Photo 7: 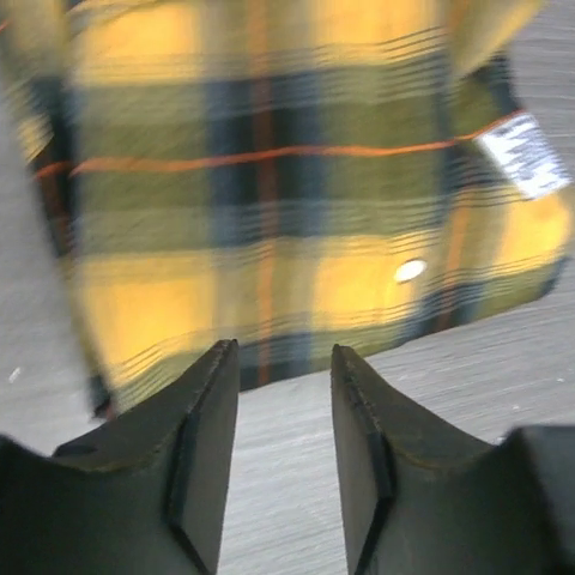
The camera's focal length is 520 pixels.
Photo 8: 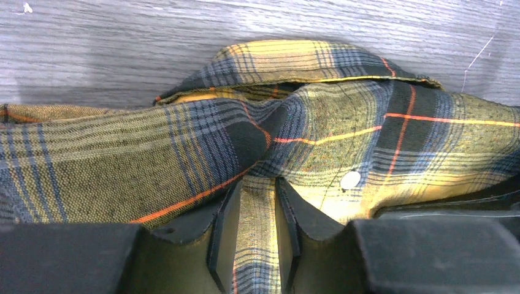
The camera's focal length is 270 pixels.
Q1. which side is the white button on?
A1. right

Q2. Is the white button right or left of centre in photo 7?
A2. right

